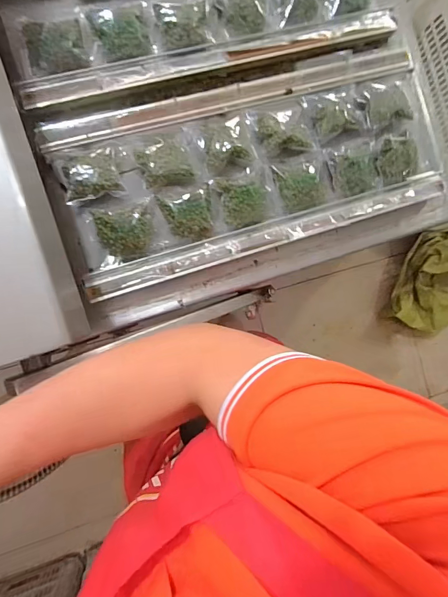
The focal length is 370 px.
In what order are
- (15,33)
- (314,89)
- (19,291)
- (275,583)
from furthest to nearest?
(314,89) → (15,33) → (19,291) → (275,583)

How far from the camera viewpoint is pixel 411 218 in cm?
67.0

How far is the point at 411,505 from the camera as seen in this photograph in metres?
0.165

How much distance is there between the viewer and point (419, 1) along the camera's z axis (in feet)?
3.258

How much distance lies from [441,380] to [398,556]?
1.710 metres

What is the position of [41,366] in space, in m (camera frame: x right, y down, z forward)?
(-0.209, 0.078, 0.425)

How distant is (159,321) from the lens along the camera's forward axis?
23.80 inches

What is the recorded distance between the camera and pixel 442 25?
3.218 ft

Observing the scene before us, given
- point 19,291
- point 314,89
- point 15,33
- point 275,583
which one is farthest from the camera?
point 314,89

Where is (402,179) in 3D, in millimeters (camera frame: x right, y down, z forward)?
(295, -197, 614)

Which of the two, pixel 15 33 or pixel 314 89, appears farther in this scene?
pixel 314 89

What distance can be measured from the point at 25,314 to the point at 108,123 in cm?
32.8

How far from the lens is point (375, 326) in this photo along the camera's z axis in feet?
5.008

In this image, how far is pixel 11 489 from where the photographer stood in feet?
1.689

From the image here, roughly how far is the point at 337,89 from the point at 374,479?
0.621 meters

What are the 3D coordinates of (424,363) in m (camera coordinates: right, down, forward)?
(0.869, 0.280, 1.612)

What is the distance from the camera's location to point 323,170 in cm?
59.7

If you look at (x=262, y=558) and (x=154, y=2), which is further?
(x=154, y=2)

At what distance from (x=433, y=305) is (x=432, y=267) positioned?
0.152 metres

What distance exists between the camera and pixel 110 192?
1.733ft

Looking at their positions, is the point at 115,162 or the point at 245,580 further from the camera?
the point at 115,162

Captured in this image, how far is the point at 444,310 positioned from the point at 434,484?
1583mm

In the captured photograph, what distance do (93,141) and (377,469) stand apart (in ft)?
1.794
